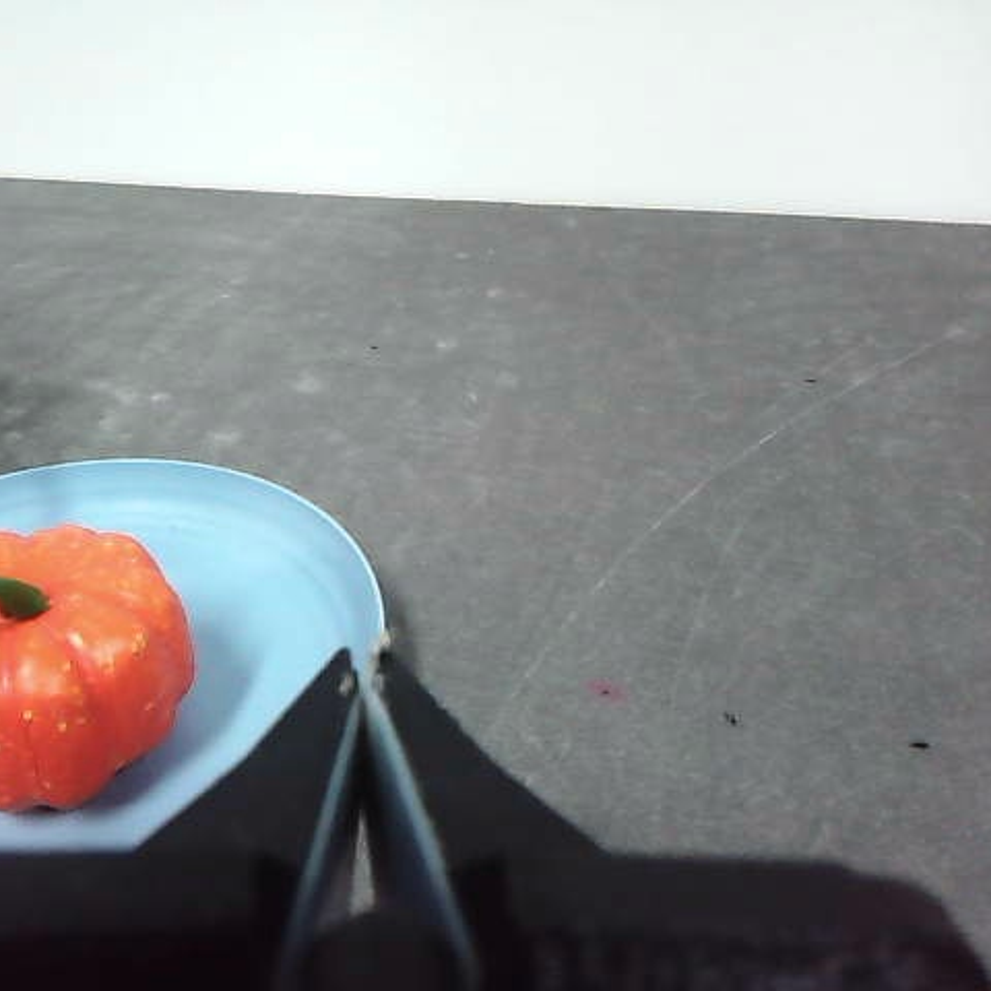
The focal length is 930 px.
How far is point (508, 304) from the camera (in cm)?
56.2
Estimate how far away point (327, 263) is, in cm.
62.9
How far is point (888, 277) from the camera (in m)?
0.580
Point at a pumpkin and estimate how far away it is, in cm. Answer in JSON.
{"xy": [42, 659], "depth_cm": 23.3}
